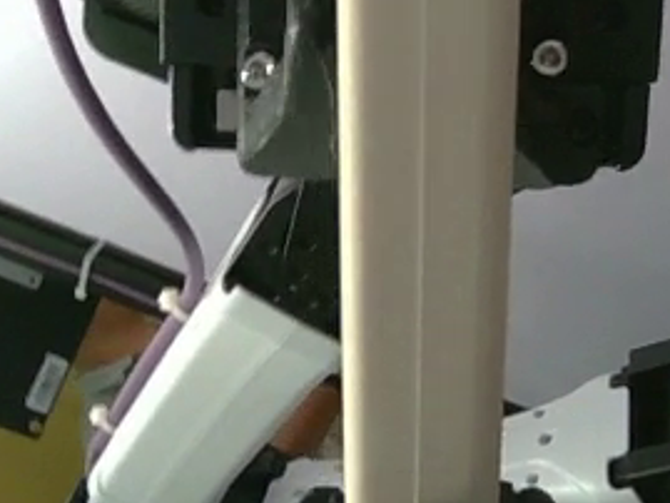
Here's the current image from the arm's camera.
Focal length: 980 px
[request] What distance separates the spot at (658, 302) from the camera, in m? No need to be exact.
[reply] From where the picture was taken, the spot at (658, 302) is about 0.72 m away.
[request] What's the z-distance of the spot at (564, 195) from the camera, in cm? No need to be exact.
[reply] The spot at (564, 195) is at a depth of 69 cm.
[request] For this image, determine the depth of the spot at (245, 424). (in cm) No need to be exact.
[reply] Measured from the camera, the spot at (245, 424) is 39 cm away.
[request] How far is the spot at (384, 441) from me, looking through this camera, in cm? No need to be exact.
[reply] Relative to the camera, the spot at (384, 441) sits at a depth of 7 cm.
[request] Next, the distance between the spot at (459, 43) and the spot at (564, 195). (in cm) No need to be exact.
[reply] The 3D distance between the spot at (459, 43) and the spot at (564, 195) comes to 64 cm.
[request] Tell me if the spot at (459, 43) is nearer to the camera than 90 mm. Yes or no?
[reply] Yes.
